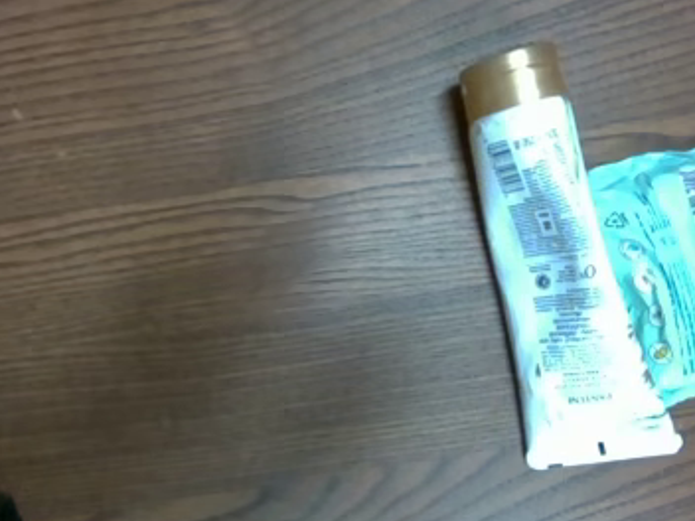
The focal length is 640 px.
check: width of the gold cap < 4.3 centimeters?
yes
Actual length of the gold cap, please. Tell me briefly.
It's about 4.6 centimeters long.
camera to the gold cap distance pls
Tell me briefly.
The depth is 29.6 centimeters.
